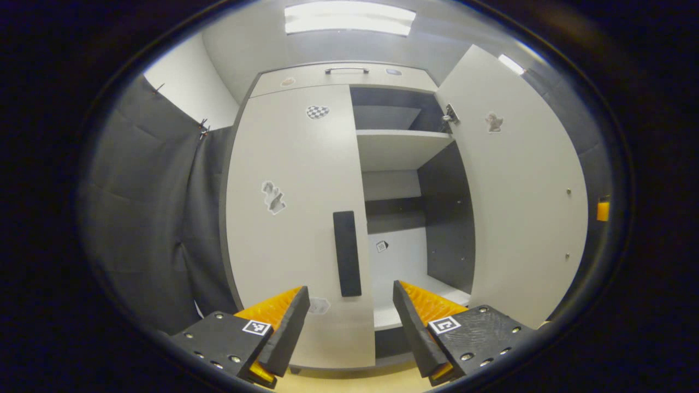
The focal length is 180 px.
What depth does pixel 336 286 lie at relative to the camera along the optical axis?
0.266m

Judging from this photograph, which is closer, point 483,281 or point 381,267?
point 483,281

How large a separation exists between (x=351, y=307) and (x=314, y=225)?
0.608 ft

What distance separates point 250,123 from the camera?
0.321 meters

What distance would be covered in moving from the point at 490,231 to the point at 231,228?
529 mm

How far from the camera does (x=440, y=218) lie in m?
0.489

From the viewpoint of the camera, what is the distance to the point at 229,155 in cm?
30.1

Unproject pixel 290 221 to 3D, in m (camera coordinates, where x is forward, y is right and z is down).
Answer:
(0.283, -0.099, 0.043)

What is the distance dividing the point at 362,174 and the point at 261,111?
0.405 m

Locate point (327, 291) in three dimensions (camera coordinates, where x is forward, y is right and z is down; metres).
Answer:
(0.264, -0.037, 0.181)

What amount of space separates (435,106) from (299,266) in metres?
0.595

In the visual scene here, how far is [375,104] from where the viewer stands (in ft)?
1.553

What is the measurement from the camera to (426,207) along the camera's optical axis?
57.0 centimetres

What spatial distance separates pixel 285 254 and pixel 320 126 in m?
0.283

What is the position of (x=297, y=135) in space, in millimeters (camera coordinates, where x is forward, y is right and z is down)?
(316, -102, -144)

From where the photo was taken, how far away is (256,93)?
34.7 centimetres

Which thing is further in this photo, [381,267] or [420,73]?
[381,267]

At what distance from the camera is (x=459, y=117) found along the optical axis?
324 millimetres

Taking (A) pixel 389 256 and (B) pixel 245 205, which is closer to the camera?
(B) pixel 245 205

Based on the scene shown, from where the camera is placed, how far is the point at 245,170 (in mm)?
298

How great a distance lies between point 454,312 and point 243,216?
0.338 m
